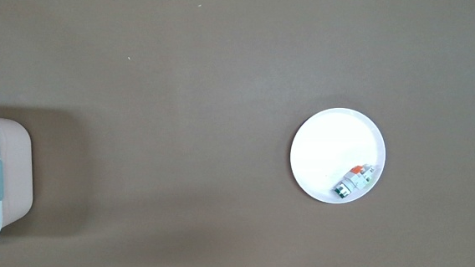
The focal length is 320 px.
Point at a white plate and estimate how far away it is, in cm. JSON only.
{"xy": [338, 139], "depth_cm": 63.1}
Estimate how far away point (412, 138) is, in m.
0.636
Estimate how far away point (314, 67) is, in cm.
62.1
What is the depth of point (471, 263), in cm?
66.4
